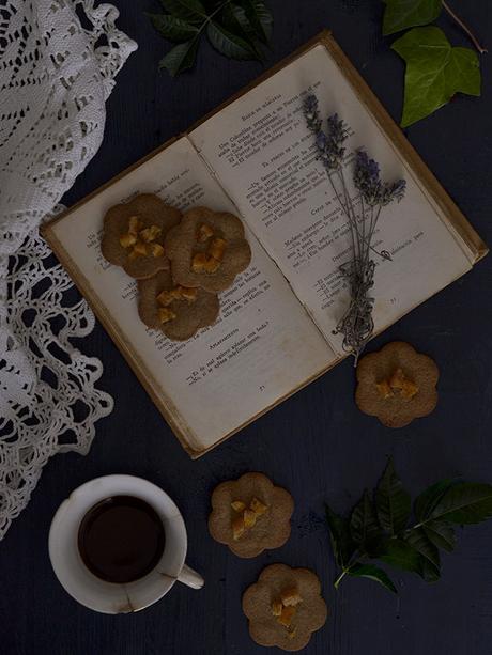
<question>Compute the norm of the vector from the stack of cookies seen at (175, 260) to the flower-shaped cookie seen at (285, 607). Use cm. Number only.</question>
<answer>23.8</answer>
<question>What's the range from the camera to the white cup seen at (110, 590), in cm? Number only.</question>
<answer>70.0</answer>
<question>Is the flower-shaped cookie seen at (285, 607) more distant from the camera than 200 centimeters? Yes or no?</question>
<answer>No</answer>
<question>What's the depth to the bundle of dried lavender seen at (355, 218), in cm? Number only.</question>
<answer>72.1</answer>
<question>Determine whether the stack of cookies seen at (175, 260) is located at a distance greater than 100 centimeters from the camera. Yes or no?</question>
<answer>No</answer>
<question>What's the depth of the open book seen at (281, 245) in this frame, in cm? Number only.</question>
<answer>72.1</answer>
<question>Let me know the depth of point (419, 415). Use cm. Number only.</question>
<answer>72.8</answer>
